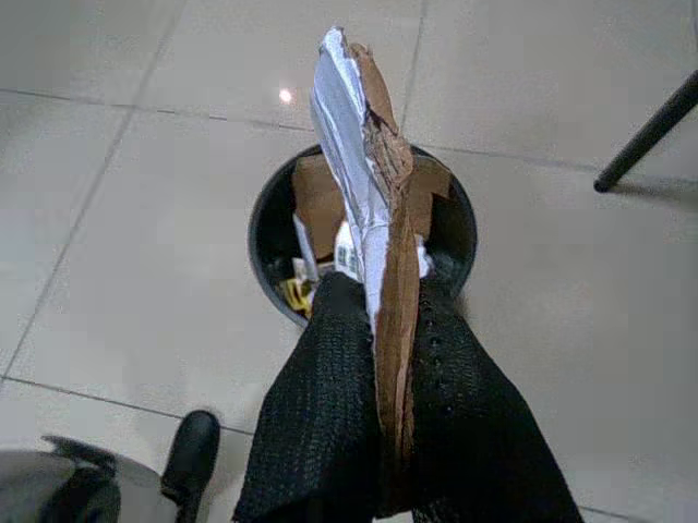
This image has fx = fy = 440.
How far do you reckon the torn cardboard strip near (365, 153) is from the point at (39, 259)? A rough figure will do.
0.88 m
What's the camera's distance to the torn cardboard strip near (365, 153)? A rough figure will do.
0.09 m
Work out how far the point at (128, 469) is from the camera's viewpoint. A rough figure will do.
0.41 m
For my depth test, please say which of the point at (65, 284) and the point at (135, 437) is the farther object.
the point at (65, 284)
